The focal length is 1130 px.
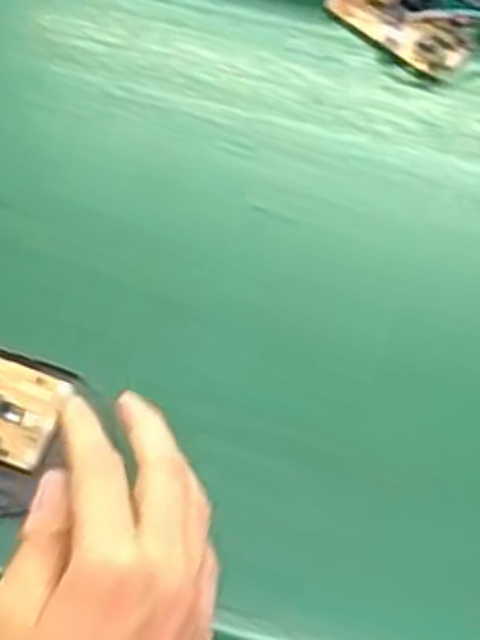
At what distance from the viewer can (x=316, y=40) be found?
640mm

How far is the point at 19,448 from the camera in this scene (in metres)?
0.489

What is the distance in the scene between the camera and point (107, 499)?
1.335 ft

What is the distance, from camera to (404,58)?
0.633m

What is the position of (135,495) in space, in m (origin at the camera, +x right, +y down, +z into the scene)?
(-0.039, 0.065, 0.416)

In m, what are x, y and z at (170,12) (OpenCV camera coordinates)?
(-0.039, -0.174, 0.637)

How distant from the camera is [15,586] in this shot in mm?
403

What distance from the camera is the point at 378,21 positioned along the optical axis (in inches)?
25.27

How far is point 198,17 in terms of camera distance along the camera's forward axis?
2.095 ft

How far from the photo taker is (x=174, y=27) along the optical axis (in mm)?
633

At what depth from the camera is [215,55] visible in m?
0.624
